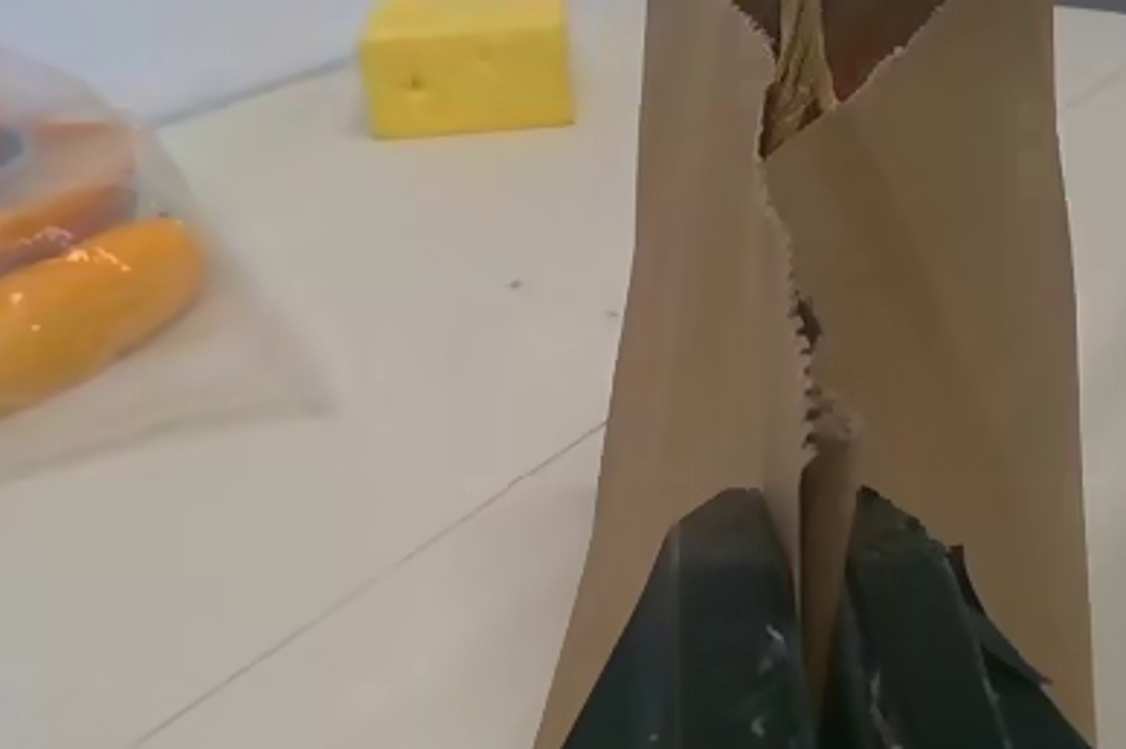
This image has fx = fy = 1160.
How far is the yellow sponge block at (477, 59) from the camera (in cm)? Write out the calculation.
Actual size ≈ 10.6 cm
Edges: (361, 67), (567, 54)
Apparent size = √((567 − 361)² + (67 − 54)²) = 206 px
Depth = focal length × actual size / apparent size = 1160 × 10.6 / 206 = 59.7 cm
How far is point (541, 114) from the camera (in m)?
0.61
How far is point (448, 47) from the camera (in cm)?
59.0
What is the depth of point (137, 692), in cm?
27.7
